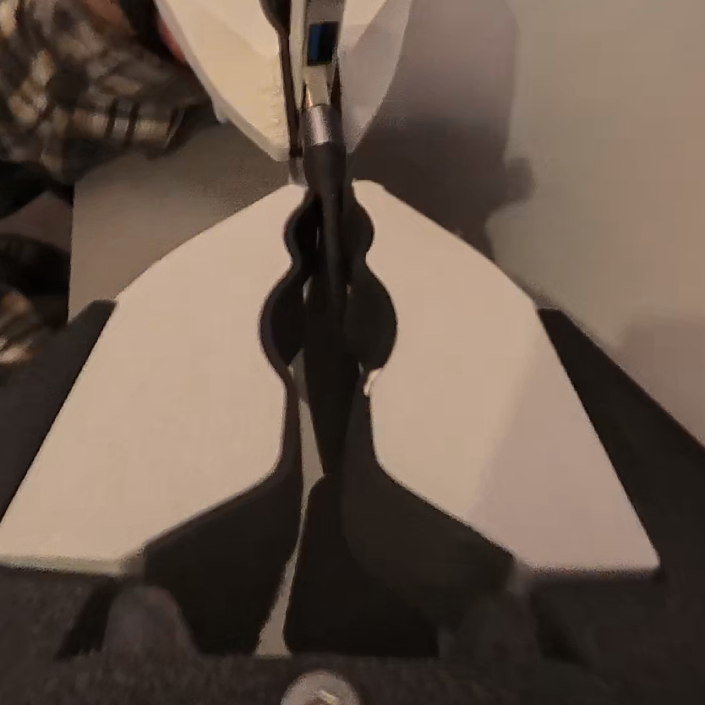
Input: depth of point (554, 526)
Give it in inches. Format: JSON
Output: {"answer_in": 2.8}
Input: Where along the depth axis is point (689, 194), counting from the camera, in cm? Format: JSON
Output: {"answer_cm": 22.2}
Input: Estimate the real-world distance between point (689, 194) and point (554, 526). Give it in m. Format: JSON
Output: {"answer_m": 0.189}
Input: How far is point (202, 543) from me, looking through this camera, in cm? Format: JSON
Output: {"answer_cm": 6.9}
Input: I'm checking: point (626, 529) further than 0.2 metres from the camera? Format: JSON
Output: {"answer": false}
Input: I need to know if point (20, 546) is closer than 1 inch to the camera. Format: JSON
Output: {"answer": false}
